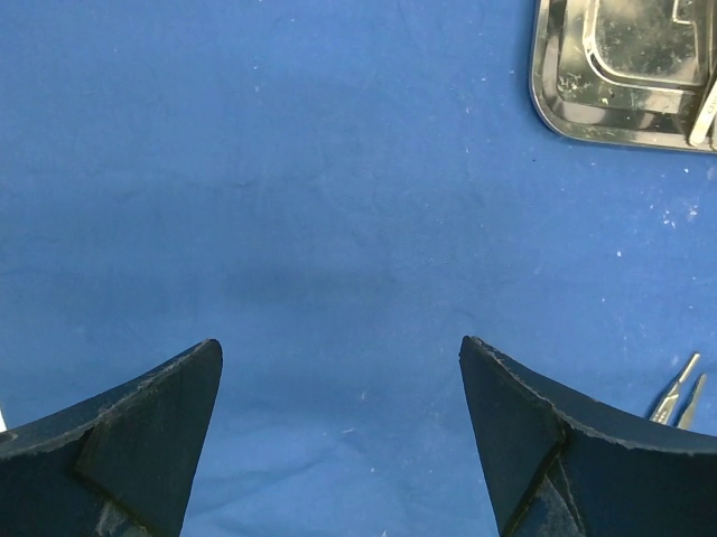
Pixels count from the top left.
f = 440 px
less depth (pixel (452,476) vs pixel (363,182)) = Pixel (363,182).
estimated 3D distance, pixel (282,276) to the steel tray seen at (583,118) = 19 centimetres.
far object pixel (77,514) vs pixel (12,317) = Pixel (12,317).
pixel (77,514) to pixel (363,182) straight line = 19 centimetres.
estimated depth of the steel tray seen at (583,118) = 24 centimetres.
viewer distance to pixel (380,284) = 24 centimetres.
